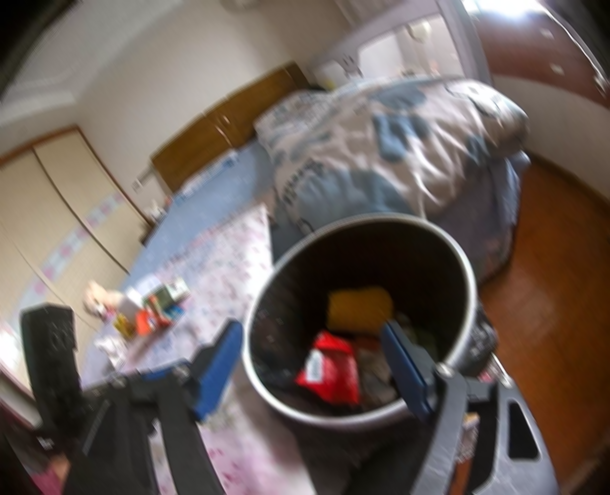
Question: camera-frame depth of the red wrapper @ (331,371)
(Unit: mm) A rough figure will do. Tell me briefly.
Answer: Depth: 206 mm.

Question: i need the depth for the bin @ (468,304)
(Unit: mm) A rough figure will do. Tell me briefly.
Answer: 125 mm, roughly.

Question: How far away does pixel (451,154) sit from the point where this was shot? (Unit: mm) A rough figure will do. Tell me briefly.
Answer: 300 mm.

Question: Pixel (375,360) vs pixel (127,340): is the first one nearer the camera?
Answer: Yep

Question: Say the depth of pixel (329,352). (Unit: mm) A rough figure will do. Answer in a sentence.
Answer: I'd estimate 216 mm.

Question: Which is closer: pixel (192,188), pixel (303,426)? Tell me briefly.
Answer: pixel (303,426)

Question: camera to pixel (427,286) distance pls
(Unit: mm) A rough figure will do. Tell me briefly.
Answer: About 226 mm.

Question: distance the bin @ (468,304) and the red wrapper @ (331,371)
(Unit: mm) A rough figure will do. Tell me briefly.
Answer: ~138 mm

